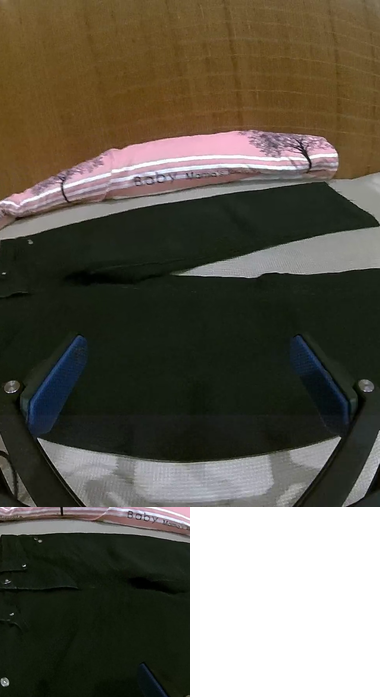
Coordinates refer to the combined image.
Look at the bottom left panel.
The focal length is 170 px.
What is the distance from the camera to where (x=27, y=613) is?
22.7 cm

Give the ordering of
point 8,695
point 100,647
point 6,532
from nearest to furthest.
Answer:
point 8,695 < point 100,647 < point 6,532

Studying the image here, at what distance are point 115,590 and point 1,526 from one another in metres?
0.44

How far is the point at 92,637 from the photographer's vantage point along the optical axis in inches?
8.45

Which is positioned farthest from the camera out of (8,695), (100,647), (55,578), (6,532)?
(6,532)

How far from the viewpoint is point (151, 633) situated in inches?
9.08

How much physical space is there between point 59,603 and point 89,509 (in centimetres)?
34.3

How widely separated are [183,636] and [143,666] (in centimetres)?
16.5

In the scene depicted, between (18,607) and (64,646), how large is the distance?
92 millimetres

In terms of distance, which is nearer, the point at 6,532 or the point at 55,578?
the point at 55,578

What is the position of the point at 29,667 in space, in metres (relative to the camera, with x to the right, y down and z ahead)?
(-0.073, 0.075, 0.176)

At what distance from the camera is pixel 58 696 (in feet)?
0.53

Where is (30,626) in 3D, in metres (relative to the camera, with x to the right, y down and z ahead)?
(-0.084, 0.032, 0.213)

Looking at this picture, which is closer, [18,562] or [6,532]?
[18,562]

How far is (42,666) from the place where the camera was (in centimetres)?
18.0

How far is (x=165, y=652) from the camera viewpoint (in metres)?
0.21

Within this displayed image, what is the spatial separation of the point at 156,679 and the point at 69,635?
139mm

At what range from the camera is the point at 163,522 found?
1.553ft

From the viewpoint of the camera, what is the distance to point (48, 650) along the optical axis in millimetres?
194

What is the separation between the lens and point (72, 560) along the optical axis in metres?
0.31

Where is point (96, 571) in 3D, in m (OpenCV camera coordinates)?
(0.004, -0.051, 0.291)

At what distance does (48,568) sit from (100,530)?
23.3 cm
